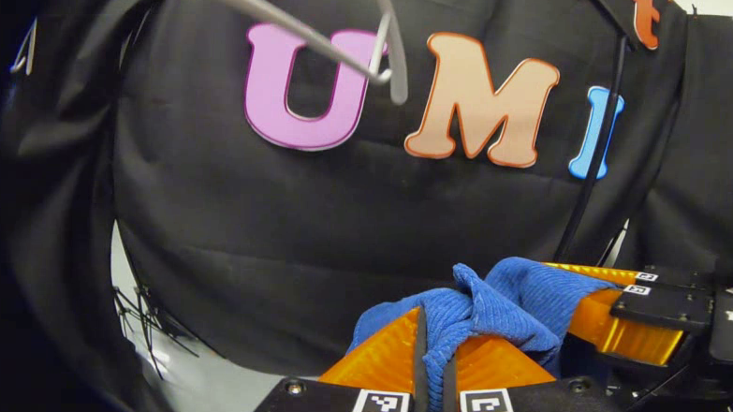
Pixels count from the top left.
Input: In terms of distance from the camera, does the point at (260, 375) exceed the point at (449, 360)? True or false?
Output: true
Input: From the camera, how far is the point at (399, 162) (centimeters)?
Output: 59.9 centimeters
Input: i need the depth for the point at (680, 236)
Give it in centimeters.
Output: 49.5 centimeters
